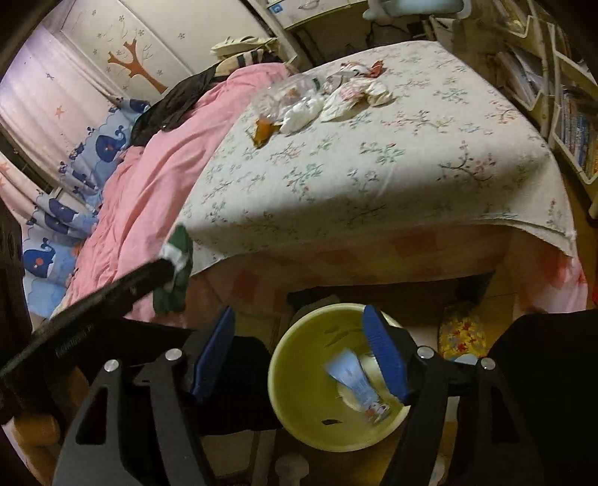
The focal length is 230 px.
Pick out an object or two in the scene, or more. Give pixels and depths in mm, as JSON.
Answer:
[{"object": "yellow bin", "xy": [299, 423], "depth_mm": 280}, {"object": "blue wrapper", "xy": [355, 381], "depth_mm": 379}]

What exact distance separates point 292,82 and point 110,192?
3.964 feet

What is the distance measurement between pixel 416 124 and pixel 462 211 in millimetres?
96

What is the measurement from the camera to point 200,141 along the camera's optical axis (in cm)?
44.7

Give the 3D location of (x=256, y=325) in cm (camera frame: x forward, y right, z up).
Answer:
(49.8, -9.5, -16.8)

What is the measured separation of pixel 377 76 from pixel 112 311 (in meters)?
0.443

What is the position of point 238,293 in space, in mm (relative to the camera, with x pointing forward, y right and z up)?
(418, -113, -80)

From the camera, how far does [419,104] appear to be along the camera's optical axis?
0.196 m

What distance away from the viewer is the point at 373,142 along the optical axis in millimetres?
198

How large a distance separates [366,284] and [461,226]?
0.227 m

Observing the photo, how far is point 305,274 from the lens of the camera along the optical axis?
0.427 meters

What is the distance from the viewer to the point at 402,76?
0.829 feet

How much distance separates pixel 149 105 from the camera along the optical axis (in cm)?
116.6

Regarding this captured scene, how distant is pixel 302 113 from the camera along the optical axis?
0.279m

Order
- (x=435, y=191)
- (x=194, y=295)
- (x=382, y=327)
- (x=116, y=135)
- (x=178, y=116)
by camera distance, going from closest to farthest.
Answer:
(x=382, y=327)
(x=435, y=191)
(x=194, y=295)
(x=178, y=116)
(x=116, y=135)

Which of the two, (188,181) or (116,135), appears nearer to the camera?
(188,181)

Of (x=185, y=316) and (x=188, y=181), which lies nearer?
(x=185, y=316)

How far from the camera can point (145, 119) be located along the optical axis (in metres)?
1.024
